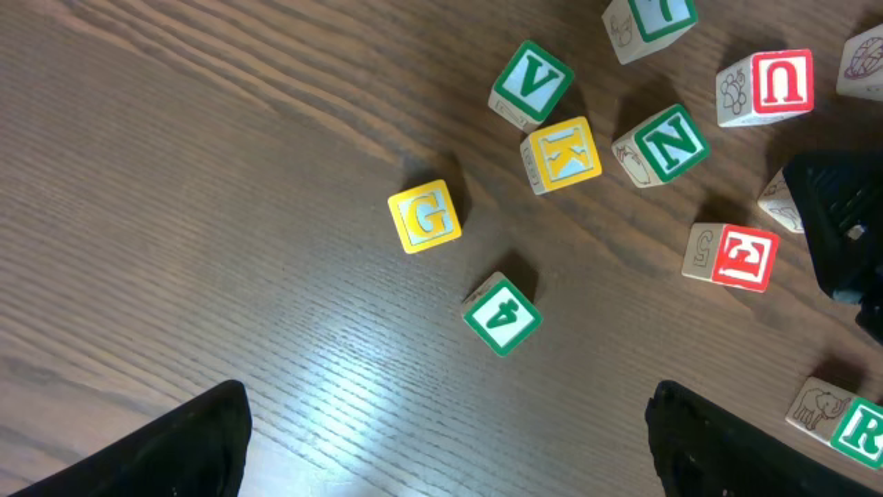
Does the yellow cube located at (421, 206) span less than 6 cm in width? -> yes
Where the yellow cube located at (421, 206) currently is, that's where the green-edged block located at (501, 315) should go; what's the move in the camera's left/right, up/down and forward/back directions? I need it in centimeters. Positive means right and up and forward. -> (-4.0, +5.4, -0.3)
